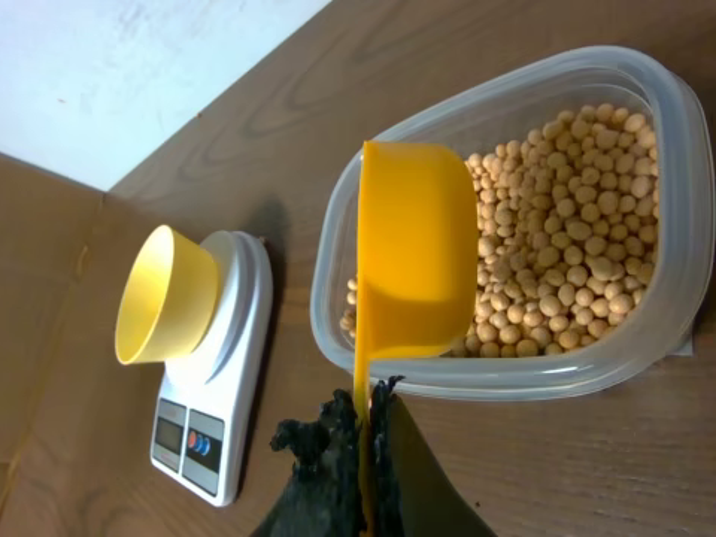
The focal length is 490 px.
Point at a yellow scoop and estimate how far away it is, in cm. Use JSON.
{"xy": [416, 194], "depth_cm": 10.8}
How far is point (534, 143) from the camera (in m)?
0.195
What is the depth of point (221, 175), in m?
0.590
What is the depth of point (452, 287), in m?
0.106
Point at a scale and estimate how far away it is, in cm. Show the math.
Pixel: (208, 388)
Edge pixels: (189, 489), (236, 232)
Size in pixels = sqrt((236 - 189)**2 + (489 - 232)**2) = 261 px
Actual size ~ 21.3 cm
Depth = focal length * actual size / size in pixels = 490 * 21.3 / 261 = 40.0 cm
